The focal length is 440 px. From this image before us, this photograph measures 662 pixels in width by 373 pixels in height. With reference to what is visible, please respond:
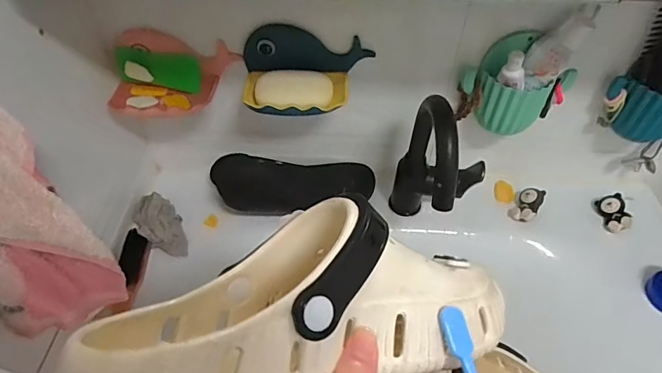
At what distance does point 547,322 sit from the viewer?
635 millimetres

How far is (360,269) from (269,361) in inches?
2.32

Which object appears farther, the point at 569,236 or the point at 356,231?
the point at 569,236

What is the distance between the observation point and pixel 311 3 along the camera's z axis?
25.84 inches

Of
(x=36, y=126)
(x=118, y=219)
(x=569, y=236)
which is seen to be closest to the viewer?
(x=36, y=126)

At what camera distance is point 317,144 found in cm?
69.3

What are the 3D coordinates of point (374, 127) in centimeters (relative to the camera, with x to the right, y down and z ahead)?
(6.7, -9.2, 68.1)

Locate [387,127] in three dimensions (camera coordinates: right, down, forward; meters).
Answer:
(0.086, -0.091, 0.674)

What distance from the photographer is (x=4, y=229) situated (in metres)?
0.326

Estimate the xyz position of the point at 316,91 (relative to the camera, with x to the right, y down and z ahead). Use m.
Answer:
(-0.018, -0.116, 0.541)

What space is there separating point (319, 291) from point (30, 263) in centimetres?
31.4

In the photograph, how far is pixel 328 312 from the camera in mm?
201

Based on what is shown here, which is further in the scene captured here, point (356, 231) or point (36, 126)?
point (36, 126)

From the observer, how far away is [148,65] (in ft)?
1.814

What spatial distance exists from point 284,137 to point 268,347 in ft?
1.683

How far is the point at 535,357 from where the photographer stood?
2.038ft

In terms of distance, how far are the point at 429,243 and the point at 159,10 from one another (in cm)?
49.3

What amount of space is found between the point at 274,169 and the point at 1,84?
350 millimetres

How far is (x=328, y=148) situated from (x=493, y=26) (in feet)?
0.949

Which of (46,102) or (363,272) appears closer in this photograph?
(363,272)

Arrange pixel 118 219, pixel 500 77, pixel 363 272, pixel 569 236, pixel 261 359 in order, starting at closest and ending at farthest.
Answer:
1. pixel 261 359
2. pixel 363 272
3. pixel 500 77
4. pixel 118 219
5. pixel 569 236

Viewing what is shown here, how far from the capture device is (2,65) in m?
0.387

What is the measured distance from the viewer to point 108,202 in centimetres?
57.7
